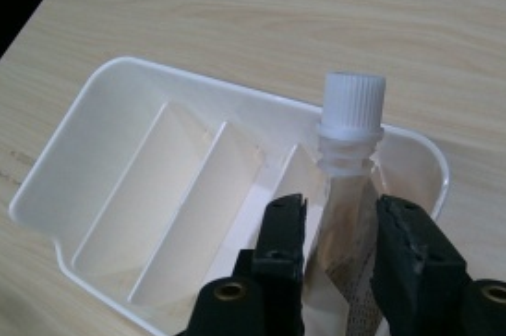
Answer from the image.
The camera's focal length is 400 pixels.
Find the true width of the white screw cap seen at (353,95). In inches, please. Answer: I'd say 0.5 inches.
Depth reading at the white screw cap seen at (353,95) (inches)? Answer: The white screw cap seen at (353,95) sits about 3.5 inches away.
